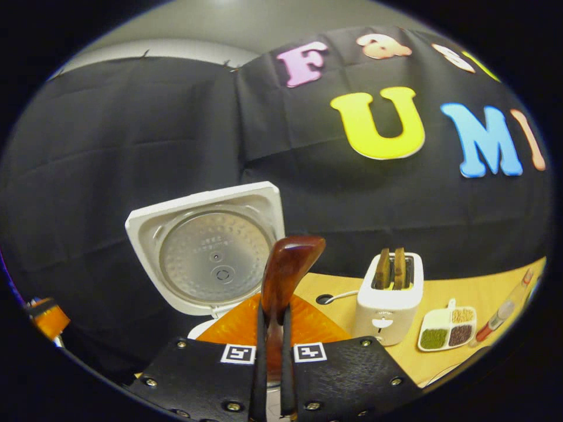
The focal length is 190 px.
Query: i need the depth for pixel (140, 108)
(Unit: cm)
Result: Close to 62.2 centimeters.
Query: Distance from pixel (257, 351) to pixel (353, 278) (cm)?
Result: I'd say 62.8 centimeters.
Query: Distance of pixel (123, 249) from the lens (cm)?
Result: Close to 64.2 centimeters.
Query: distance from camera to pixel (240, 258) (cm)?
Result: About 28.3 centimeters from the camera.
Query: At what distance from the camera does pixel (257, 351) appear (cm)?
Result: Approximately 6.4 centimeters.
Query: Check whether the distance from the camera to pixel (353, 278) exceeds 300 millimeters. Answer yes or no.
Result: Yes
